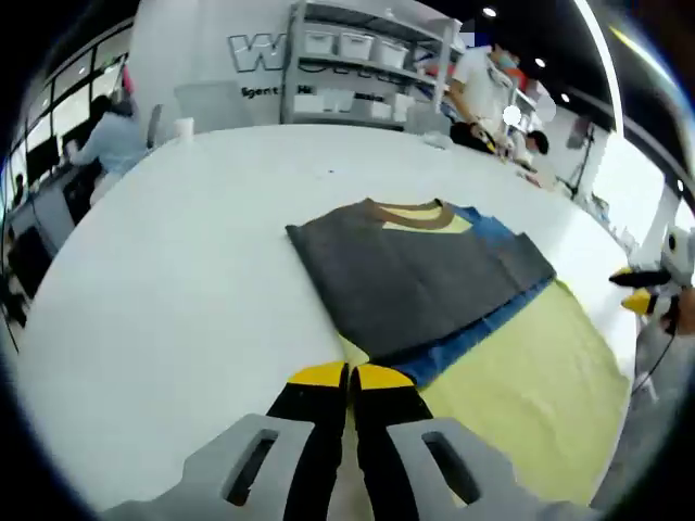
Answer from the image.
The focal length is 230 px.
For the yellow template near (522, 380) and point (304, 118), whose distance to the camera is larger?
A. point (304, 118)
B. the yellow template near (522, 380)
A.
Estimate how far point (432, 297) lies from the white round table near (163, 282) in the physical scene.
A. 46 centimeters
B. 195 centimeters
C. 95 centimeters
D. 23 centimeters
D.
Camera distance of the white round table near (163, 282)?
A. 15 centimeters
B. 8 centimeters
A.
